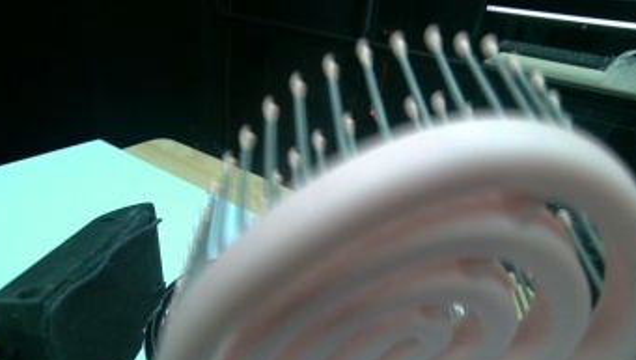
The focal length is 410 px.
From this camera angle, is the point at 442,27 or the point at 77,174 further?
the point at 442,27

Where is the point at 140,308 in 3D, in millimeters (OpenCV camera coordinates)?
(-35, 25, 78)

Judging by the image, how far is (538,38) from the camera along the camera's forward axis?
4.434ft

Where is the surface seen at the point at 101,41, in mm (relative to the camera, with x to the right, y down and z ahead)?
(-608, -387, 1134)

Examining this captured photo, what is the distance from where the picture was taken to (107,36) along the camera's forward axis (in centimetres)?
114.2

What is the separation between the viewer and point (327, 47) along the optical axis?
44.10 inches

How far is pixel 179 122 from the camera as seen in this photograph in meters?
1.423

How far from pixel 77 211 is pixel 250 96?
1153 mm

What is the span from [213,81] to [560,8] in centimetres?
113.0

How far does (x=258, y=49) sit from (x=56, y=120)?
0.663m

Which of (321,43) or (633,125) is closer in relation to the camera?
(321,43)

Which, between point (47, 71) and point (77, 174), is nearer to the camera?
point (77, 174)

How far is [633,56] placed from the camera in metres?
0.993

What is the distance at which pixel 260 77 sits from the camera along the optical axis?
1.462 meters

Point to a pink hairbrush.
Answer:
(441, 276)

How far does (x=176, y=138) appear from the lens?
1431 mm

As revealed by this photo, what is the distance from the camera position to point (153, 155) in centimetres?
55.1

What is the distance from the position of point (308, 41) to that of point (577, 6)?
834 mm
